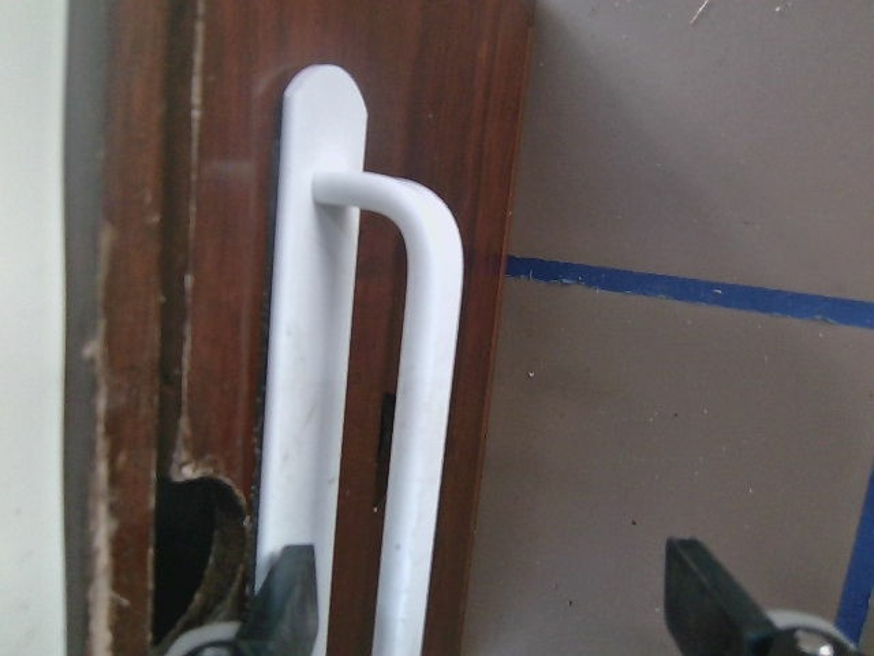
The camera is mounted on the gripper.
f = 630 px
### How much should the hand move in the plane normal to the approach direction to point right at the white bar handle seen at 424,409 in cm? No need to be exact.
2 cm to the left and 4 cm up

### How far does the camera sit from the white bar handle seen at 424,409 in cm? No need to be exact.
Approx. 14 cm

